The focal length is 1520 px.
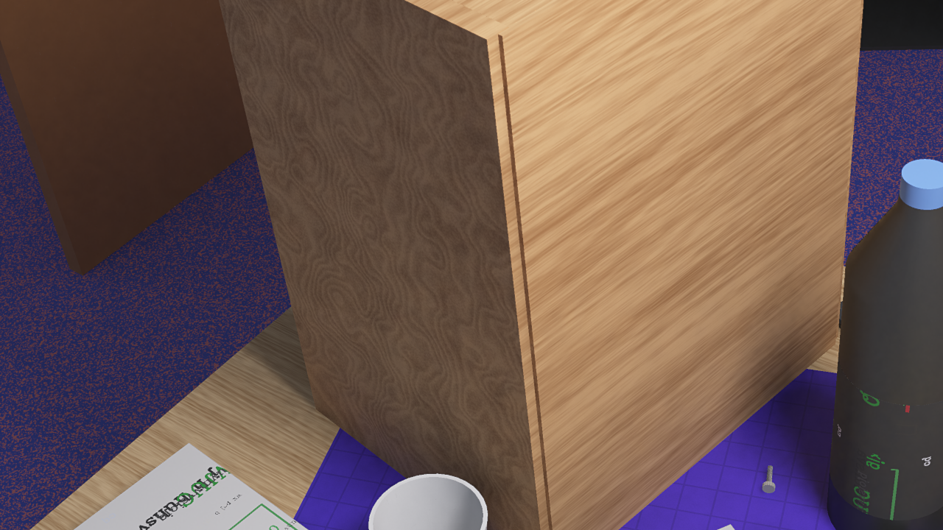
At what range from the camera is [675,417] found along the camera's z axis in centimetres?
112.3

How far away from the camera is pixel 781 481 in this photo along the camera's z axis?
45.49 inches

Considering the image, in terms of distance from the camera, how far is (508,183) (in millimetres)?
870

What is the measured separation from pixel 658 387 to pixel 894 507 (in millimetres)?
182

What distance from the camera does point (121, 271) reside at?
2.54 meters

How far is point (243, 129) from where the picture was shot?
2.73 m

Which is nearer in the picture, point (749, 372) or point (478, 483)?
point (478, 483)

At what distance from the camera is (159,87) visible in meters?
2.53

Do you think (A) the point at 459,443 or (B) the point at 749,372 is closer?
(A) the point at 459,443

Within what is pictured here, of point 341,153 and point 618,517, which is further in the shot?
point 618,517

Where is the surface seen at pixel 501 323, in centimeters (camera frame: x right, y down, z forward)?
(1.9, 3.7, 95.2)

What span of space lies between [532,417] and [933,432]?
0.27m

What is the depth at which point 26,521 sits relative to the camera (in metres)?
2.13

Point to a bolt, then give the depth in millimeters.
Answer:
(768, 483), 1143 millimeters

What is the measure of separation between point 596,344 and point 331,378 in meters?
0.28

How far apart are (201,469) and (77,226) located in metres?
1.43

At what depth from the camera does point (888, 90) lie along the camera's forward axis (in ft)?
8.90

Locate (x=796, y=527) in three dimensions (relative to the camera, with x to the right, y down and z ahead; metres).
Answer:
(0.239, 0.193, 1.121)
